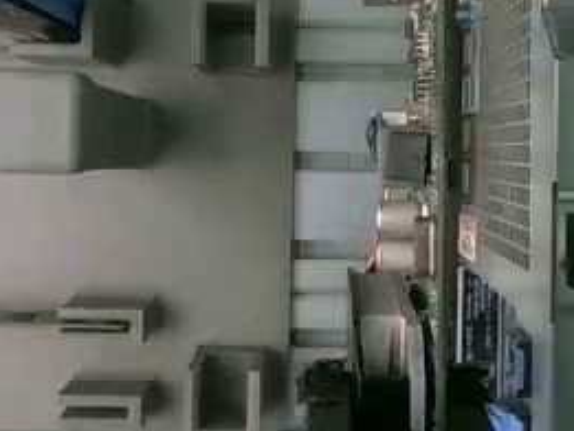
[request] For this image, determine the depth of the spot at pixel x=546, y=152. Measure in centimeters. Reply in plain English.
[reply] The estimated depth of the spot at pixel x=546, y=152 from the camera is 22.4cm.
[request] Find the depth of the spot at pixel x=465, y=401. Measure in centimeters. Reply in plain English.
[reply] In this image, the depth of the spot at pixel x=465, y=401 is roughly 13.8cm.
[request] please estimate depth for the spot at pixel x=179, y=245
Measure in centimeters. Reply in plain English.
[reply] The estimated depth of the spot at pixel x=179, y=245 from the camera is 39.0cm.
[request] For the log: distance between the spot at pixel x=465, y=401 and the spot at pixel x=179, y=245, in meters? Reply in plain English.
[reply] The spot at pixel x=465, y=401 and the spot at pixel x=179, y=245 sit about 0.263m from each other.
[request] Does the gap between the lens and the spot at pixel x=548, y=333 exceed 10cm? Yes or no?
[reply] Yes
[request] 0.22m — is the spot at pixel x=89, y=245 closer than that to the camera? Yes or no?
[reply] No
